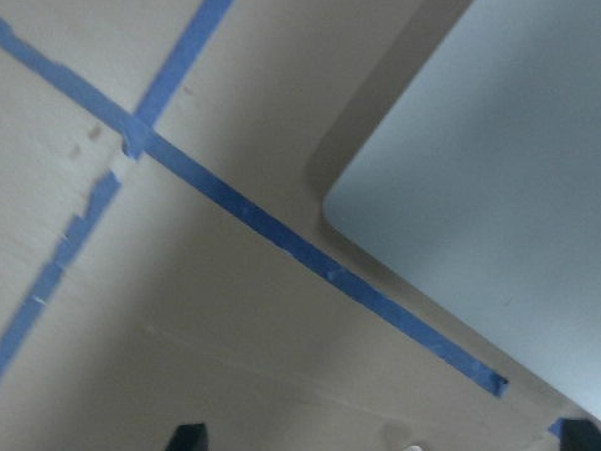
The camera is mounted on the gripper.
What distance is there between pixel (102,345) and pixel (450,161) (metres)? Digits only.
0.18

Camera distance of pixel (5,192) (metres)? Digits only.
0.26

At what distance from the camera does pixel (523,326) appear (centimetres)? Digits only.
26

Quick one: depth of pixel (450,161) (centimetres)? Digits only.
24

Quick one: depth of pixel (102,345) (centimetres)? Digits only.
28

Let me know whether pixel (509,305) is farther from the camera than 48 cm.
no

